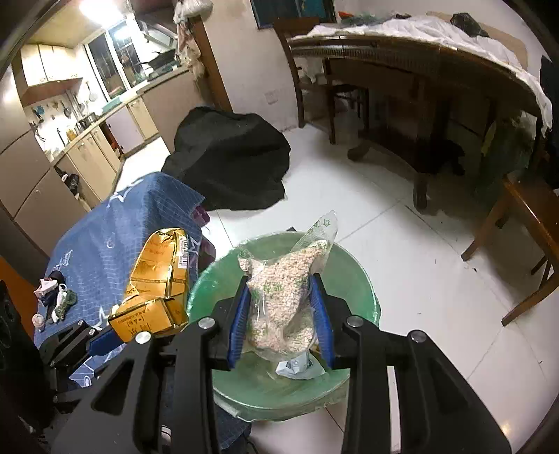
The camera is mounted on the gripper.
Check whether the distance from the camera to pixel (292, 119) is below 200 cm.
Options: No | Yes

Yes

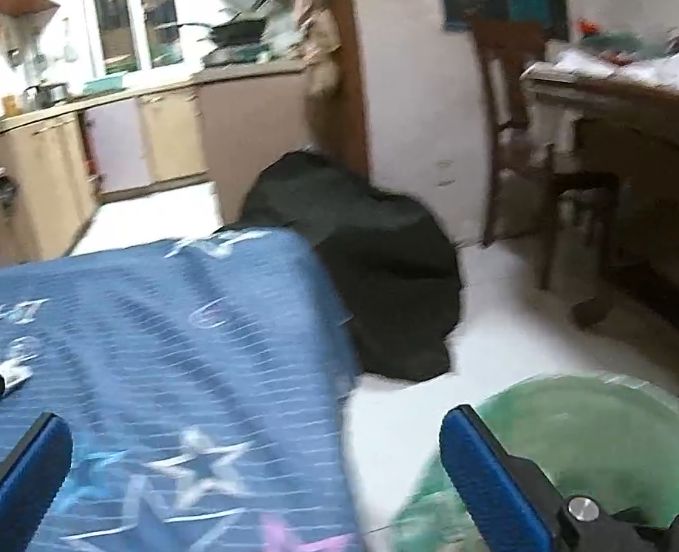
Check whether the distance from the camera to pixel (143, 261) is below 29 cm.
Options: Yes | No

No

